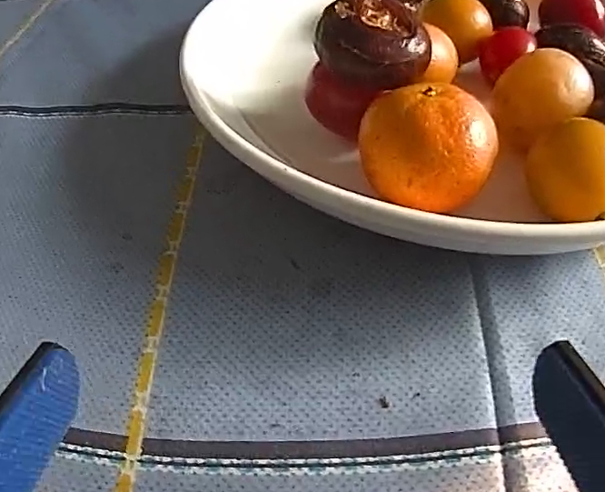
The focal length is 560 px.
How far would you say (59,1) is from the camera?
36.8cm

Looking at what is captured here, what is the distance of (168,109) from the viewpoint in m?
0.260

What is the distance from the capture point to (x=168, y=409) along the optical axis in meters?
0.157

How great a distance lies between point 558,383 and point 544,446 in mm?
54

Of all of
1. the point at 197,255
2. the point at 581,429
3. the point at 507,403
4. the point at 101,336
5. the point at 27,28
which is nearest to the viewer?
the point at 581,429

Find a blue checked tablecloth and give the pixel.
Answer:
(39, 250)

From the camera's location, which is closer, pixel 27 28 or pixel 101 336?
pixel 101 336

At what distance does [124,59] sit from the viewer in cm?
29.7

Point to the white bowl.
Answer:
(241, 103)

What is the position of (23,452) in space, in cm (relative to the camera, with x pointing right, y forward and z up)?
(-5.0, 8.7, -3.8)

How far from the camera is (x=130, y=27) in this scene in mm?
326

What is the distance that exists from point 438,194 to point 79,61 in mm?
237

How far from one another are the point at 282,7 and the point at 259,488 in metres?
0.243

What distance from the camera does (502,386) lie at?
0.156m

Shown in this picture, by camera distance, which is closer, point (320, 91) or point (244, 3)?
point (320, 91)

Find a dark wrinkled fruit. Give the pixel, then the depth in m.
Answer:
(373, 36), 0.175 m

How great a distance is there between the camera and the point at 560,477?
5.30 inches

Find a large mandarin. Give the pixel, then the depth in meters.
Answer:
(428, 145), 0.165 meters

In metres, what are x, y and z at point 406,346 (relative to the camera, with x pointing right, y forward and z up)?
(0.032, 0.168, -0.031)

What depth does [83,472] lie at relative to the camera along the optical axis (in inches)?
5.63

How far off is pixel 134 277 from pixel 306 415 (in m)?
0.079
